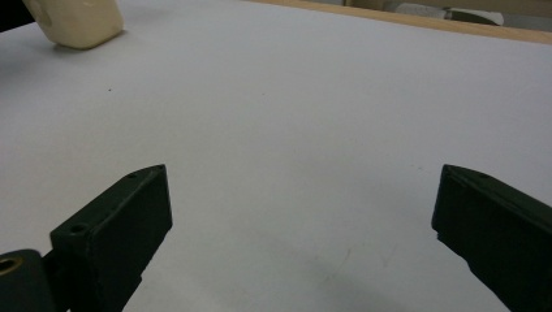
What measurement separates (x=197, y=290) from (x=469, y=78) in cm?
28.0

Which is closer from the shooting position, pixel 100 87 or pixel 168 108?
pixel 168 108

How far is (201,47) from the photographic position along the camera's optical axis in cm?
34.8

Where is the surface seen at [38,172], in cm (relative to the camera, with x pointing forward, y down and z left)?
(21.1, 1.3, 17.8)

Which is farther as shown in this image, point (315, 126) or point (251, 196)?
point (315, 126)

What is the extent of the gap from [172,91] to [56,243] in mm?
241

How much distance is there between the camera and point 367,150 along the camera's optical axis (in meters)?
0.201

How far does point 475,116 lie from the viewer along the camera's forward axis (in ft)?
0.717

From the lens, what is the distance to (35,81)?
318 millimetres

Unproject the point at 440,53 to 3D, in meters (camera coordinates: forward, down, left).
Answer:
(0.291, -0.106, -0.171)

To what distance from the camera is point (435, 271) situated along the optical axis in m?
0.139

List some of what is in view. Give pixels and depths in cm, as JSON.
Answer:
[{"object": "cup", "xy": [81, 21], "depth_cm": 34.5}]

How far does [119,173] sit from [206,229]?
0.087 meters

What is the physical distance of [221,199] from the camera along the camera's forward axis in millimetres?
180

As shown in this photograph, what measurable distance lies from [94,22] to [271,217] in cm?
36.1

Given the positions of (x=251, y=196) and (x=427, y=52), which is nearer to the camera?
(x=251, y=196)

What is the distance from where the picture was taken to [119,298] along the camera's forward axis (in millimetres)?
67

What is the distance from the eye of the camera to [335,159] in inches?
7.78
